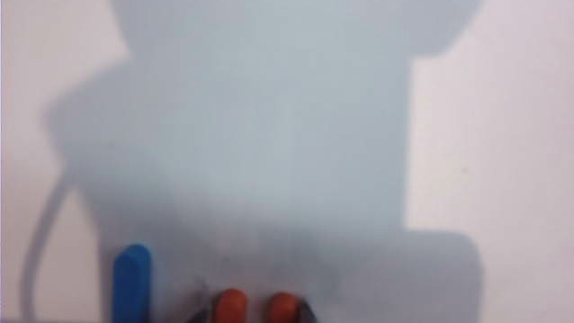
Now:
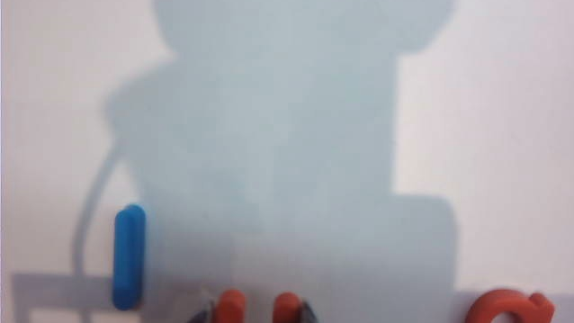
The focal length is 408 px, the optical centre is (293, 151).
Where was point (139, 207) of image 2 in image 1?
[144, 248]
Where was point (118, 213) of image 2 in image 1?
[117, 257]
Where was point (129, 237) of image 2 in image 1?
[130, 287]
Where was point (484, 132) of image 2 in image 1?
out of view
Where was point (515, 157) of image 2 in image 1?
out of view
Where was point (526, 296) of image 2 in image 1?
out of view
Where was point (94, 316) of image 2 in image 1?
out of view
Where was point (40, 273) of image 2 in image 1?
out of view
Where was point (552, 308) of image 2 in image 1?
out of view
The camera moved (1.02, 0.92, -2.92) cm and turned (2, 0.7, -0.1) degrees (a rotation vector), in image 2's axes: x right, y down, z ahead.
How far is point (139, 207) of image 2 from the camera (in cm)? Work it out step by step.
Match in image 1: (144, 248)
Lens distortion: small
With the camera's turn undone = (144, 248) rotated by (-2, -0.7, 0.1) degrees = (137, 263)
Disparity in y = 263 - 207 = 56 px
Pixels from centre = 263 - 151 = 112 px
Depth = (focal length · move down - pixels from centre · move ahead) / disparity = (408 · 0.92 - 112 · (-2.92)) / 56 = (375.36 - (-327.04)) / 56 = 702.4 / 56 = 12.5 cm
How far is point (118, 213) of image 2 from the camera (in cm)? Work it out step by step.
Match in image 1: (117, 257)
Lens distortion: small
With the camera's turn undone = (117, 257) rotated by (-2, -0.7, 0.1) degrees = (109, 273)
Disparity in y = 273 - 213 = 60 px
Pixels from centre = 273 - 151 = 122 px
Depth = (focal length · move down - pixels from centre · move ahead) / disparity = (408 · 0.92 - 122 · (-2.92)) / 60 = (375.36 - (-356.24)) / 60 = 731.6 / 60 = 12.2 cm
